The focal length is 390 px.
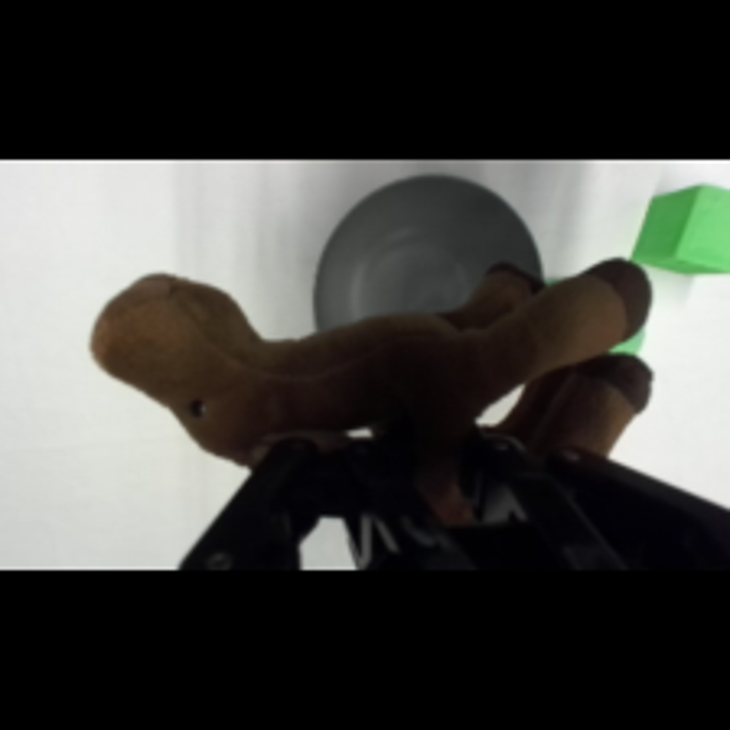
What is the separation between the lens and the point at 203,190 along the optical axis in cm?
33.6

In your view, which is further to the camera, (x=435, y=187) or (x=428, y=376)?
(x=435, y=187)

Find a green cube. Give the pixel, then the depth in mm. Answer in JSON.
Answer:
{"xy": [686, 226], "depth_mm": 305}

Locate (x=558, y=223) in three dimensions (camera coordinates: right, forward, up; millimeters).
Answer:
(171, 350, 131)

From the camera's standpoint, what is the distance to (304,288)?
35.5 cm

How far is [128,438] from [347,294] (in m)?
0.250

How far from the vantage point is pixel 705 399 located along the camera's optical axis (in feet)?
1.271

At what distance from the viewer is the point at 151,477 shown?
15.15 inches

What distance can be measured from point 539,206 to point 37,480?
535 mm

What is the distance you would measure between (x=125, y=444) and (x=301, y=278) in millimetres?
233

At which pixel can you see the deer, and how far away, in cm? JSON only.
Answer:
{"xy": [350, 366], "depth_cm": 12.8}

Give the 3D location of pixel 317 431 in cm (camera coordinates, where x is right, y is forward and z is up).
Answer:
(-1.6, 13.3, -2.1)

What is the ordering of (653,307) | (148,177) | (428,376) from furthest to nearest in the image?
(653,307) → (148,177) → (428,376)

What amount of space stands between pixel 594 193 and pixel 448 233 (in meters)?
0.139

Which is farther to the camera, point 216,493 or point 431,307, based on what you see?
point 216,493

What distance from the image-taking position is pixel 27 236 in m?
0.340

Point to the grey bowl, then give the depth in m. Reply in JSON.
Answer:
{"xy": [428, 262], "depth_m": 0.346}

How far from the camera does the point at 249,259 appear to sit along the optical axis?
13.72 inches

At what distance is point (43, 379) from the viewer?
14.32 inches

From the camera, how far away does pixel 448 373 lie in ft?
0.413
